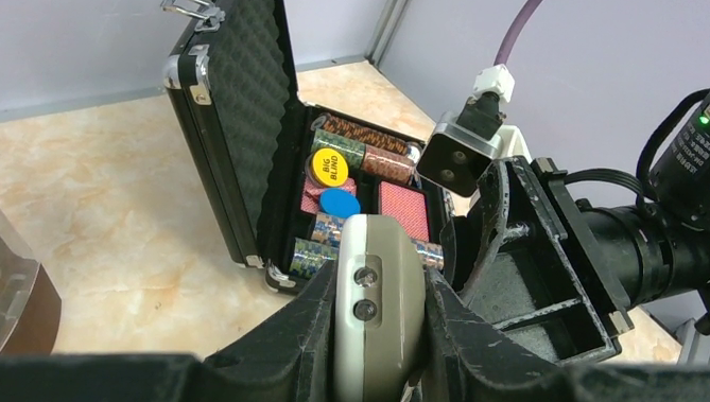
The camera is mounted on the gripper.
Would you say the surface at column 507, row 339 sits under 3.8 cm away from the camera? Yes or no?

no

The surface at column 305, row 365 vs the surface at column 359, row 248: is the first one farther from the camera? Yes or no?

no

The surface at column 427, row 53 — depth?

Somewhere near 85.9 cm.

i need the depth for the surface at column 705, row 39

The camera is 56.3 cm from the surface at column 705, row 39.

